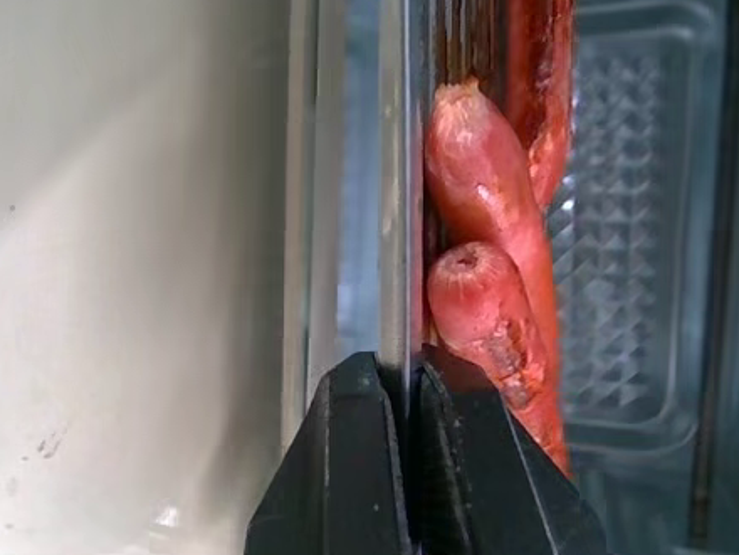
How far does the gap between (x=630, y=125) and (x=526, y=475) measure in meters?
0.31

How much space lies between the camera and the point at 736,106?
0.32 meters

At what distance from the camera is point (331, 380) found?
8.2 centimetres

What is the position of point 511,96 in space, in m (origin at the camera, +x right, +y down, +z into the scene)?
(0.030, -0.038, 0.144)

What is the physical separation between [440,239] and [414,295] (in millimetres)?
13

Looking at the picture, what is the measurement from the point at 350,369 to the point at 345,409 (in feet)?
0.04

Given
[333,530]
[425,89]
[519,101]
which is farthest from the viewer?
[519,101]

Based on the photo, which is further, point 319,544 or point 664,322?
point 664,322

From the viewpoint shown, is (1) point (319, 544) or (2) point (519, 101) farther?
(2) point (519, 101)

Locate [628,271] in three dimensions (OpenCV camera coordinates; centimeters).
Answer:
(12.8, -0.2, 33.7)

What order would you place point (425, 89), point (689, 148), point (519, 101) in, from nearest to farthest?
point (425, 89) < point (519, 101) < point (689, 148)

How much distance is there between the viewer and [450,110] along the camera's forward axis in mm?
96

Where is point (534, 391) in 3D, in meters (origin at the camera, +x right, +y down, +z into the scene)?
(0.027, 0.019, 0.109)

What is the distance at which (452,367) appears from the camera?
0.09 m

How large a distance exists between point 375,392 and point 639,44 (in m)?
0.31

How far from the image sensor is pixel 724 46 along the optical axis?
1.040 feet

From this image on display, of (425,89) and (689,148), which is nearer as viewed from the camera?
(425,89)

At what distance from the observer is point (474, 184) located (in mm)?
98

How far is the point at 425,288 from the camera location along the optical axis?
99mm

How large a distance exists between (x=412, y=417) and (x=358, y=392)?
0.49 inches

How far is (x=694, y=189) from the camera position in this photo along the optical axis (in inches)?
12.90

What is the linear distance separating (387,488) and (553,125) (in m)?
0.10

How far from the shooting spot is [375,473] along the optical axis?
0.07m
